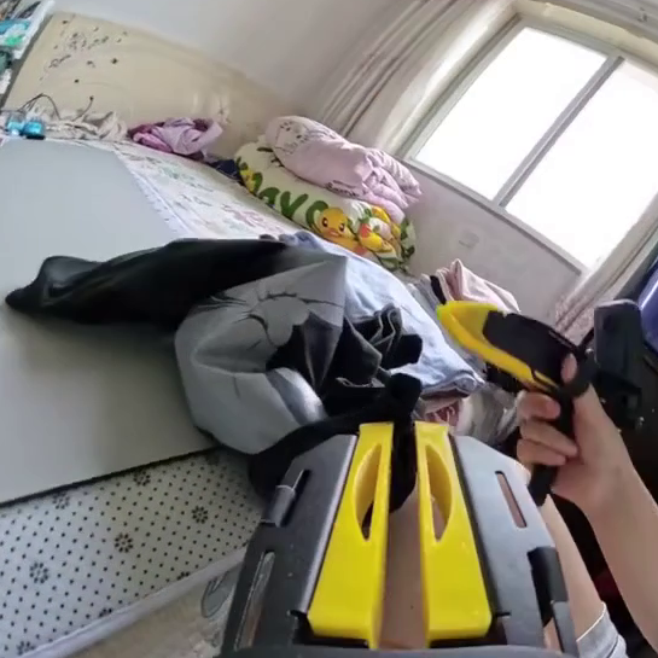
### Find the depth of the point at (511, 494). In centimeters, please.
It's about 7.3 cm away.

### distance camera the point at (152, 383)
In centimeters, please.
Roughly 28.0 cm.

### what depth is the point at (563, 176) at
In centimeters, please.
Around 171.6 cm.

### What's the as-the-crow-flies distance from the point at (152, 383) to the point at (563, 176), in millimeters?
roughly 2356 mm

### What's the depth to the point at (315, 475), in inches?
About 3.6 in.

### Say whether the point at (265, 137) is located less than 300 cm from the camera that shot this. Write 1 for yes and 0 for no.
1

